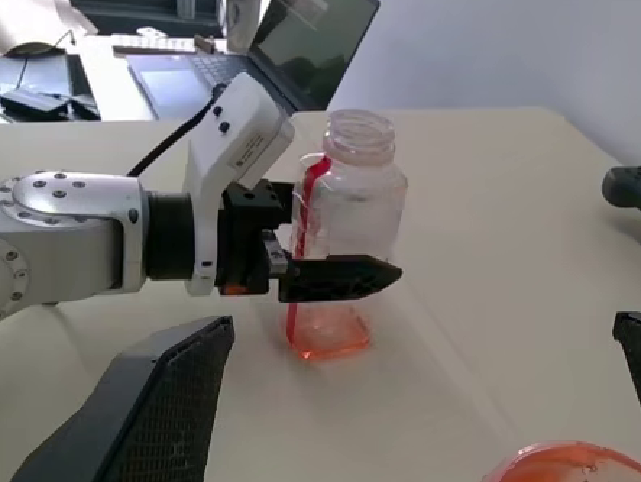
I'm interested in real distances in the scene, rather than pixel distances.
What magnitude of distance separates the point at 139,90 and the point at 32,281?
821mm

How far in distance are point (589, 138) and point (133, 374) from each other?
77.8 cm

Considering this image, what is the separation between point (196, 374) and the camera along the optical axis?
0.085 meters

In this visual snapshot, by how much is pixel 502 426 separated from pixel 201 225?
21.7 cm

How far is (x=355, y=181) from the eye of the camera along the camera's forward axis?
30.6 centimetres

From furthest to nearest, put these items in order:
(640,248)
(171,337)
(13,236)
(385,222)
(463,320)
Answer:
(640,248) > (463,320) > (385,222) > (13,236) > (171,337)

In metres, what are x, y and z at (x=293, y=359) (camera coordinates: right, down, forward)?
(-0.017, 0.077, 0.366)

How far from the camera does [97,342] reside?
35.7 centimetres

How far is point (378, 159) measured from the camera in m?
0.305

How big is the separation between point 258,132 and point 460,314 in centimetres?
22.6

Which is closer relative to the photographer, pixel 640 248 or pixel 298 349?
pixel 298 349

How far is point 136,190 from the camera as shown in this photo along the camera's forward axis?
30.1cm

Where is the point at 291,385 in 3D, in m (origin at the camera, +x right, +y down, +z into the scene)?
(-0.018, 0.089, 0.349)

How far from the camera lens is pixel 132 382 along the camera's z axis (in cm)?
7.2

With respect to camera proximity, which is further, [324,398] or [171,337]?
[324,398]

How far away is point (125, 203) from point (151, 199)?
0.049 ft

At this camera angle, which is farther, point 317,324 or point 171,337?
point 317,324

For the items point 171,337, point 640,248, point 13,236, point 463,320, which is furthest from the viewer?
point 640,248

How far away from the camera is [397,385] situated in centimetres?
35.9

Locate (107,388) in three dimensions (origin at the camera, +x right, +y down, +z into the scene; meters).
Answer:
(-0.026, 0.018, 0.072)

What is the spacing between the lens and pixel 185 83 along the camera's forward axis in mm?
1057

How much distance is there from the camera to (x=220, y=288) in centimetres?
32.4

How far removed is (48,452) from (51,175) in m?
0.259
